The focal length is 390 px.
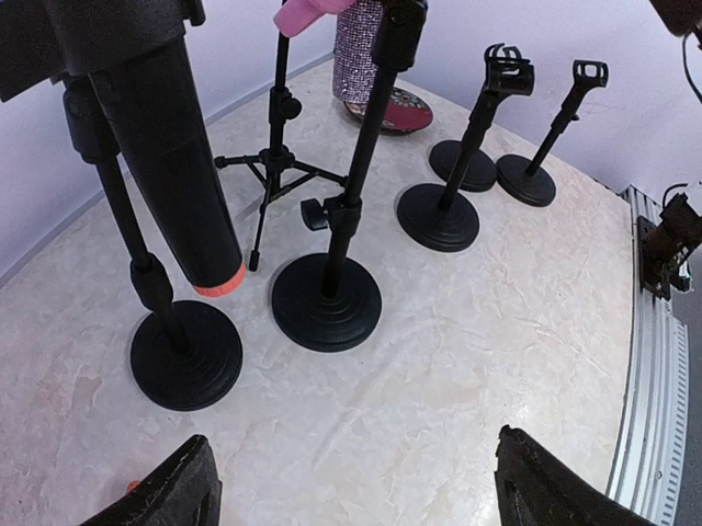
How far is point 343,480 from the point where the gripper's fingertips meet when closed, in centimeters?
24.3

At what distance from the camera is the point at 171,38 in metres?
0.094

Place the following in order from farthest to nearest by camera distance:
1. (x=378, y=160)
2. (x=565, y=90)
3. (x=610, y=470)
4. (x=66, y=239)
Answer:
(x=565, y=90)
(x=378, y=160)
(x=66, y=239)
(x=610, y=470)

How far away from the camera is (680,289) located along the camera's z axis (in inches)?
20.33

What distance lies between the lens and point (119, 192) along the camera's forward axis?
0.541 ft

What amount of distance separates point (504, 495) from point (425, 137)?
0.612 metres

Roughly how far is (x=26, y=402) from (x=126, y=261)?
0.638 feet

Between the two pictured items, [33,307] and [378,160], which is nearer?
[33,307]

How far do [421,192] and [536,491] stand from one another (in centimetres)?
46.7

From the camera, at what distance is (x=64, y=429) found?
0.874 ft

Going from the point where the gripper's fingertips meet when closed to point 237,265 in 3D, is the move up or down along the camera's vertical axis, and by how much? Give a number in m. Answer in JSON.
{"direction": "up", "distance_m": 0.050}

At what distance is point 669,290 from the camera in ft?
1.643

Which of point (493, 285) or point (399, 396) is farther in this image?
point (493, 285)

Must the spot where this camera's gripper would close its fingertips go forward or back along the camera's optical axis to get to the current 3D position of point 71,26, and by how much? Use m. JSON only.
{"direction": "back", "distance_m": 0.019}

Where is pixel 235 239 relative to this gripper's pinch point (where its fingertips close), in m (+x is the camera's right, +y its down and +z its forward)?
(-0.060, -0.063, 0.094)

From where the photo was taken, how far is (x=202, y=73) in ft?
1.708

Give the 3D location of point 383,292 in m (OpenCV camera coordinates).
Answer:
(0.034, 0.031, 0.421)

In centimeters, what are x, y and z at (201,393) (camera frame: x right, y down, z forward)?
(-13.2, 11.4, 30.9)

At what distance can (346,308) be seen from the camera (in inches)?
15.02

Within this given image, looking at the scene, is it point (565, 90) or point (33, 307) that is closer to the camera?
point (33, 307)

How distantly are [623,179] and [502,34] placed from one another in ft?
1.342

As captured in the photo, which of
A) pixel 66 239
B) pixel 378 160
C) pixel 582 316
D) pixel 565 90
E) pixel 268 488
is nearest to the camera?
pixel 268 488

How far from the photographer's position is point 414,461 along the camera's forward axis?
31.5 centimetres

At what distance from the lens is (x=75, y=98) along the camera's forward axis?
117mm

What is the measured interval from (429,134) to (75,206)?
0.567m

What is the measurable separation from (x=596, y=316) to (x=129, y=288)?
1.892ft

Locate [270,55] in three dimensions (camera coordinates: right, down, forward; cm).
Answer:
(-15.2, -38.6, 63.7)
